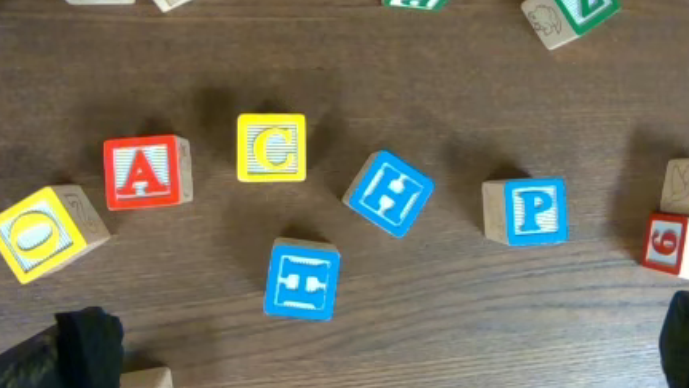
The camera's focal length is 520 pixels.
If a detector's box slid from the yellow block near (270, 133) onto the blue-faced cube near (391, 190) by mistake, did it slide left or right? right
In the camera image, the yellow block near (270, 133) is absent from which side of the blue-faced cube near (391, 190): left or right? right
